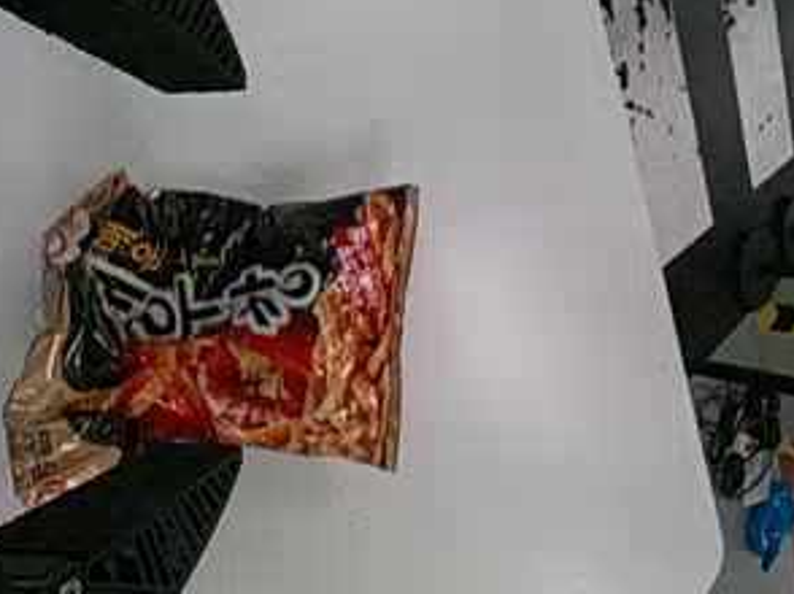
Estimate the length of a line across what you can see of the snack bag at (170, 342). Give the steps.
Physical span ≈ 16.6 cm
Opposite edges: (42, 337), (398, 353)
Span in pixels = √((398 - 42)² + (353 - 337)²) = 356 px
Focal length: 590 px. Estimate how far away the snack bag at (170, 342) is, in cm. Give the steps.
Depth = focal length × physical span / span in pixels = 590 × 16.6 / 356 = 27.5 cm
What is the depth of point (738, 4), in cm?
213.7
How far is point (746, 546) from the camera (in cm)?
248.8
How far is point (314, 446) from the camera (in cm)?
29.8
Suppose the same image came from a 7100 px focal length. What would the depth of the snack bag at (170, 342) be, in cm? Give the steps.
Depth = focal length × physical span / span in pixels = 7100 × 16.6 / 356 = 331.1 cm
